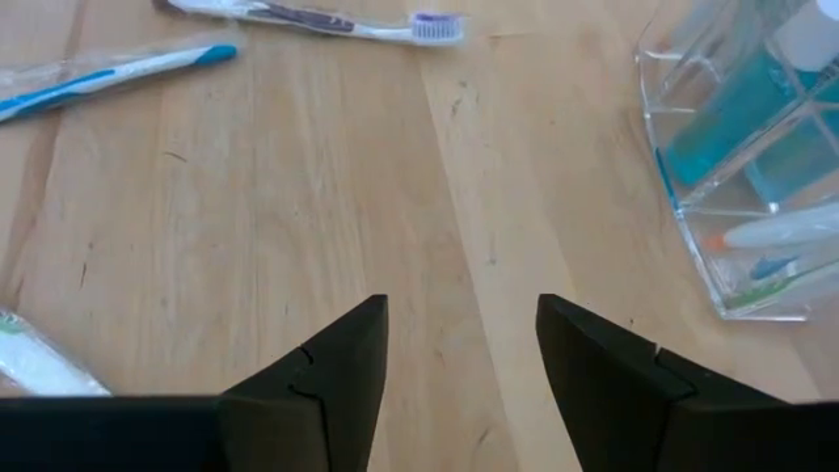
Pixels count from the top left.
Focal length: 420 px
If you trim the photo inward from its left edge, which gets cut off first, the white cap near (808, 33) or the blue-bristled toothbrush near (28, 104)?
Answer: the blue-bristled toothbrush
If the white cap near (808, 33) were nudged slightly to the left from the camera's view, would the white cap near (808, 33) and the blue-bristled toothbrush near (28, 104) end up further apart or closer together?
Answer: closer together
